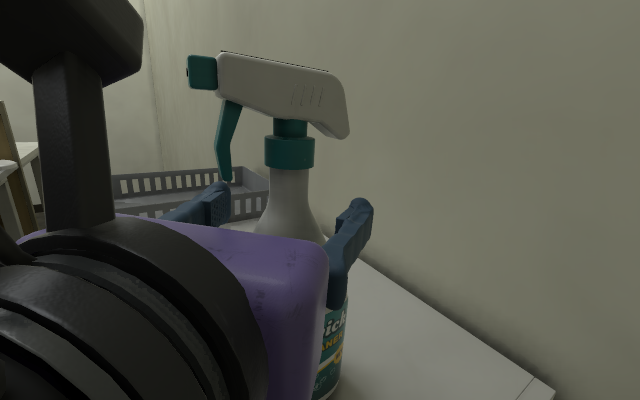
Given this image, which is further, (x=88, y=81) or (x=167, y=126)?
(x=167, y=126)

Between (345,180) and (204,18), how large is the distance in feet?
3.309

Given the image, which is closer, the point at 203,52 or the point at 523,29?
the point at 523,29

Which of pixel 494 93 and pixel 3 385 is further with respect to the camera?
pixel 494 93

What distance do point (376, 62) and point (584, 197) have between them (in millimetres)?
303

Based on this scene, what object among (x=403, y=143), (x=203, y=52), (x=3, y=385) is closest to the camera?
(x=3, y=385)

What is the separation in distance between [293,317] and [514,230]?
1.026 ft

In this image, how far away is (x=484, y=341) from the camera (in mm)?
337

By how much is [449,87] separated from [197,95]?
130.2 cm

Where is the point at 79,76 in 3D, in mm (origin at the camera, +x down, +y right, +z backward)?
(-27, -52, -60)

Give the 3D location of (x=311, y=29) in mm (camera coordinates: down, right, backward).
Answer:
(-326, -16, -535)

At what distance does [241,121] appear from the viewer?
90.5 centimetres

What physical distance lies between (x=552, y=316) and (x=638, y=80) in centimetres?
21.6

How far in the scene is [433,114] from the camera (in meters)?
0.352

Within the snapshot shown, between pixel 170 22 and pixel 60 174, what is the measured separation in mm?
2057

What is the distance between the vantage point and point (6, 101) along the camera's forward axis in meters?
2.204

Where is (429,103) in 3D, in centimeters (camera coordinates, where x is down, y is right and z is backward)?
(-12.2, 13.9, -35.4)

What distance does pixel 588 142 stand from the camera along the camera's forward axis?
23.8cm

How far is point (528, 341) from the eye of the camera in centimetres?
29.7

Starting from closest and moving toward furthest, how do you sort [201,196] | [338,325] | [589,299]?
[201,196] → [338,325] → [589,299]

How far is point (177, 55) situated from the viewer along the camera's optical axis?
1.598 meters

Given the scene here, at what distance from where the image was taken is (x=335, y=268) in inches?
4.06

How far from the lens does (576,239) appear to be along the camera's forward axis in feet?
0.831
